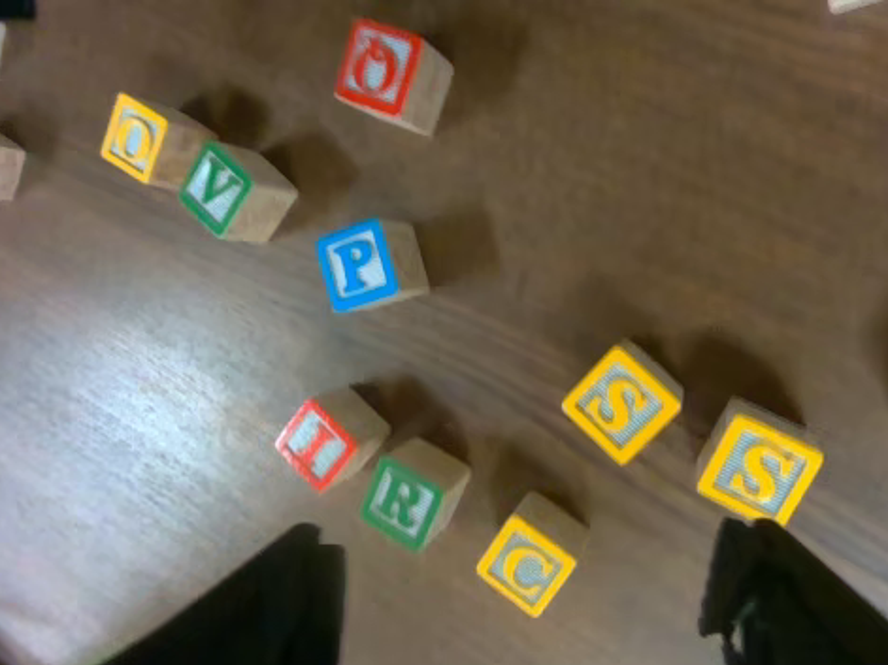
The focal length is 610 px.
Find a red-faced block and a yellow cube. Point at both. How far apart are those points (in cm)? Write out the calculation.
Red-faced block: at (330, 441), depth ≈ 25.1 cm
Yellow cube: at (526, 564), depth ≈ 23.0 cm
Gap in the image plane ≈ 9.0 cm
Depth gap = 25.1 − 23.0 = 2.1 cm
Straight-line distance = √(gap in the image plane² + depth gap²) = √(9.0² + 2.1²) = 9.2 cm
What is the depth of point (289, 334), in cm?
28.8
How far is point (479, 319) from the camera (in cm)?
25.8
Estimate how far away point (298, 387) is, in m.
0.289
